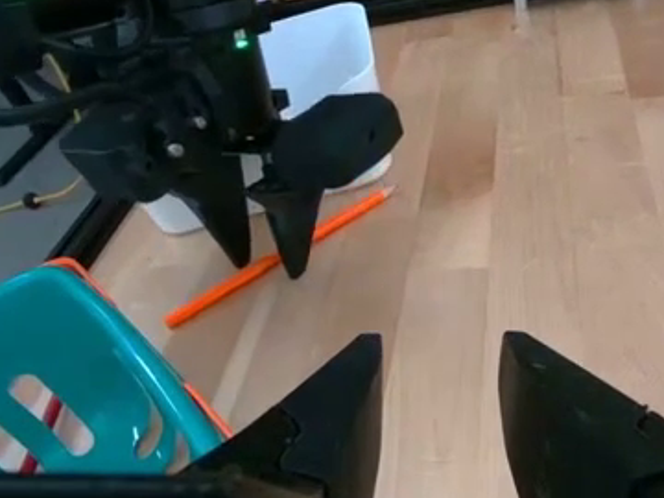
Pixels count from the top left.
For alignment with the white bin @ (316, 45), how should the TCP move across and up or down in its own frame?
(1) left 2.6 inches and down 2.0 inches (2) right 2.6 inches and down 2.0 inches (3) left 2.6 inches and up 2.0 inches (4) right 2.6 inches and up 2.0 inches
(3)
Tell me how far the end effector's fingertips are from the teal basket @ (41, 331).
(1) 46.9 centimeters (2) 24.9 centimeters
(2)
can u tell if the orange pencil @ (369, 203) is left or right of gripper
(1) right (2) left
(2)
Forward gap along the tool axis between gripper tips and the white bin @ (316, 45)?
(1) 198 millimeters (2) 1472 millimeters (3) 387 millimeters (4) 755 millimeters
(3)
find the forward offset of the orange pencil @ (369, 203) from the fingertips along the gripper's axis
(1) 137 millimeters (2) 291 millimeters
(2)
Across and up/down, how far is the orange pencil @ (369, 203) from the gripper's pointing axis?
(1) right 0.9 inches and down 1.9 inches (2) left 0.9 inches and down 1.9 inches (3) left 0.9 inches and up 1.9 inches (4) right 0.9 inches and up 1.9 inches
(2)
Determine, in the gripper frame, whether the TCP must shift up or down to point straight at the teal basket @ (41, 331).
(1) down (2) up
(1)
